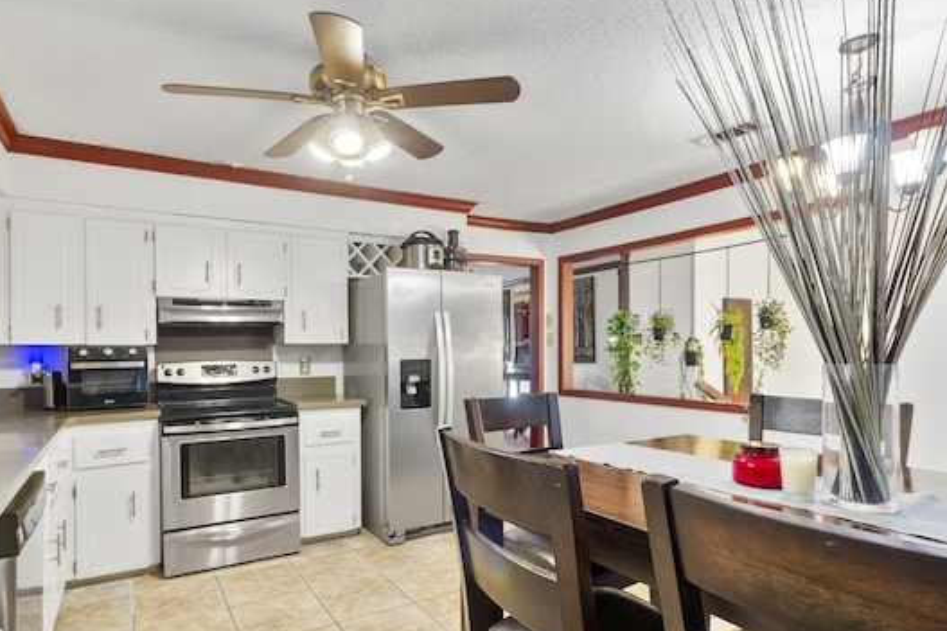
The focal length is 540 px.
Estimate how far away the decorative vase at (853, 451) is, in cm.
115.2
